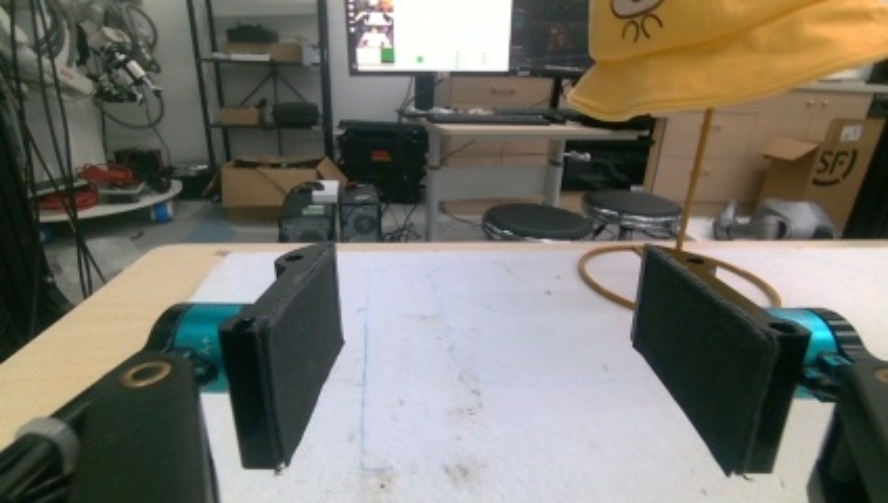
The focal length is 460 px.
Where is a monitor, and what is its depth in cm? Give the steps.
Location: (411, 36)
Edge pixels: (348, 37), (509, 37)
Size in pixels = 509 - 348 = 161 px
Real size: about 59.5 cm
Depth = focal length * real size / size in pixels = 460 * 59.5 / 161 = 170.0 cm
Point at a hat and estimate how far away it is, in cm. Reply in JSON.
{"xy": [698, 55], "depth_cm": 27.2}
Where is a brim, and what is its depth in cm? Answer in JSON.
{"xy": [828, 36], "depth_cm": 23.9}
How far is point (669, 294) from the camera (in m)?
0.091
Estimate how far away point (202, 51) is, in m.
2.707
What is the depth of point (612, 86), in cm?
32.0
